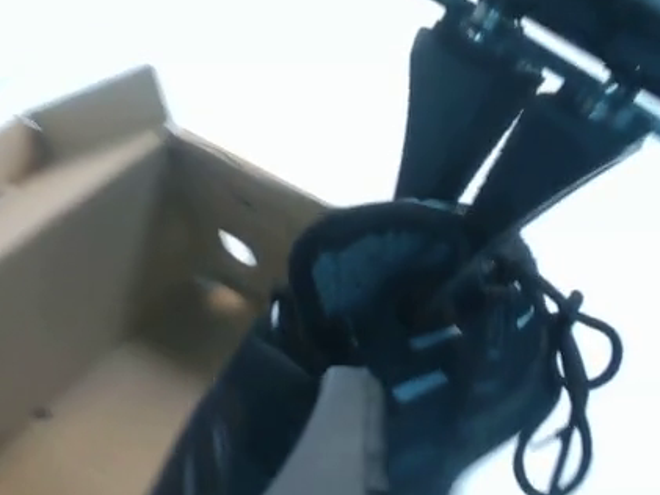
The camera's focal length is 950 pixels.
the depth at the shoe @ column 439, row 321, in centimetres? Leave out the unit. 25.2
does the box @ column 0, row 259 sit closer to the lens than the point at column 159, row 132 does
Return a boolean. True
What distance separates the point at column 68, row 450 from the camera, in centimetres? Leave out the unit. 58.9
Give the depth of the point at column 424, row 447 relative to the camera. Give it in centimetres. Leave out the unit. 24.4
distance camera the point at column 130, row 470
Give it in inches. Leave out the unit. 22.7
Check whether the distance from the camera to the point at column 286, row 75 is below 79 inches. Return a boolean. True
